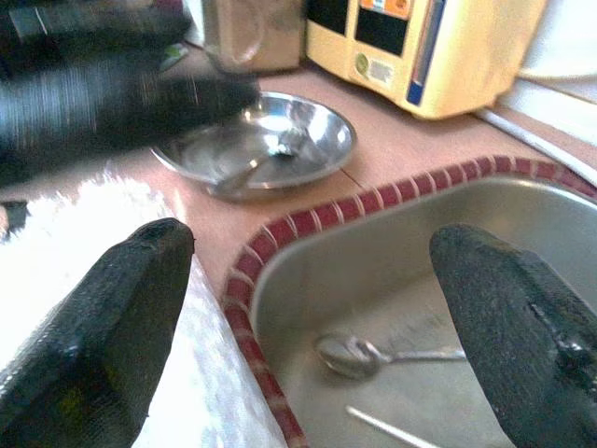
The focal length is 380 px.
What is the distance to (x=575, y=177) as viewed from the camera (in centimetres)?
32.9

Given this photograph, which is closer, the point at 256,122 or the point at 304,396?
the point at 304,396

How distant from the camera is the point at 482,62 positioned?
13.54 inches

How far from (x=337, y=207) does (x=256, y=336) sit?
0.118 metres

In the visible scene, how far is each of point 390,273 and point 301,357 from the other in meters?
0.112

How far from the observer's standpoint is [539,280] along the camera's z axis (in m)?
0.065

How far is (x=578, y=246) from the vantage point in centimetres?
32.2

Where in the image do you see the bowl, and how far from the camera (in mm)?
[271,140], 349 mm

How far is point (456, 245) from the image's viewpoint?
8.8 centimetres

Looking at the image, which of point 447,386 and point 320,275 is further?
point 447,386

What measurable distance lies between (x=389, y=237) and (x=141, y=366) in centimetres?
27.2

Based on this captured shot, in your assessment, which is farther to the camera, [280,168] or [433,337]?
[433,337]

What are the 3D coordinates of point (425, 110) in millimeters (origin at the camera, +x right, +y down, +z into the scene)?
(123, -102, 352)

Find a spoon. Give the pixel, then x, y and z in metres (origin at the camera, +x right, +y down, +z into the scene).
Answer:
(373, 352), at (0.072, 0.128, 0.350)

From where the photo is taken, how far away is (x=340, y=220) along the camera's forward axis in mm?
276

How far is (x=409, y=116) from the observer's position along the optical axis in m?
0.407

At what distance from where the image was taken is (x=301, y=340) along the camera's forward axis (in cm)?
32.3

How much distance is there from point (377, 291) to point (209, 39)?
1.256 ft

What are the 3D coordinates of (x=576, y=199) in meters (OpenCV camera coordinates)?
(0.242, -0.016, 0.317)
